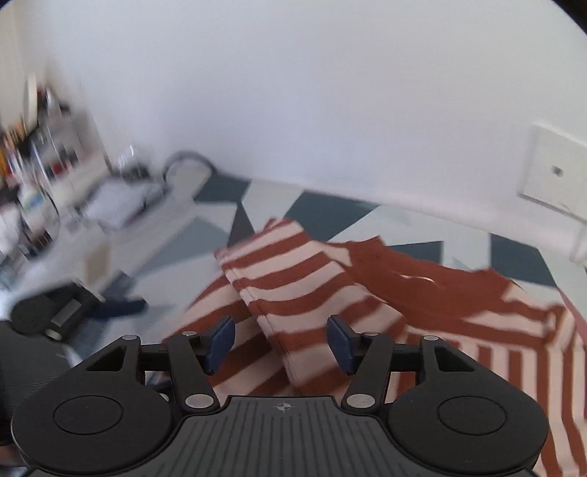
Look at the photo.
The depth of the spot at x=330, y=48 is 0.236 m.
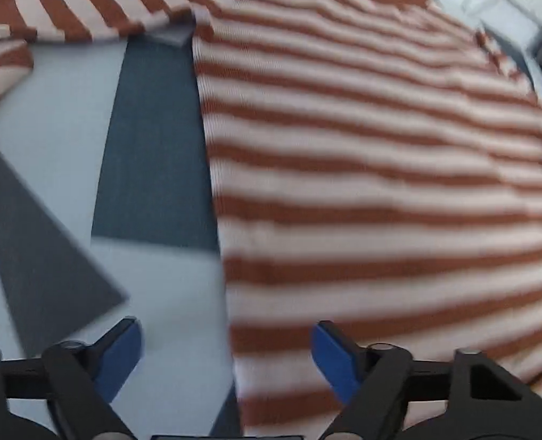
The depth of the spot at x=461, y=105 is 0.329 m.
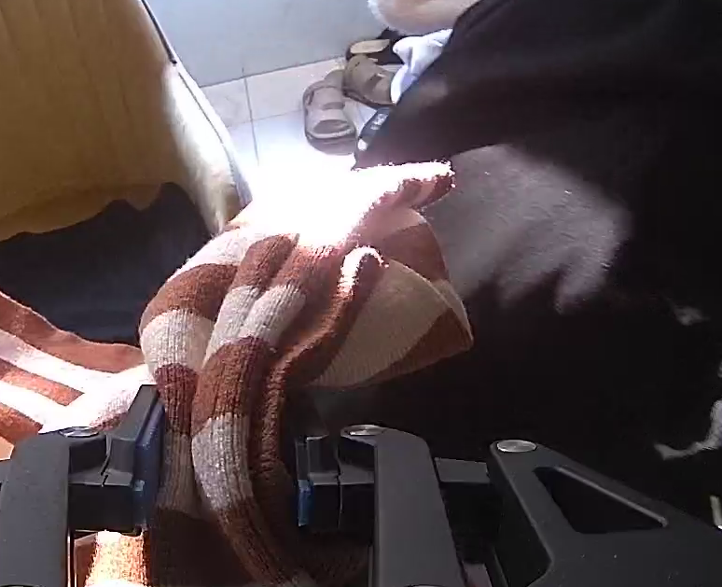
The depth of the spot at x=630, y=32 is 0.291 m.
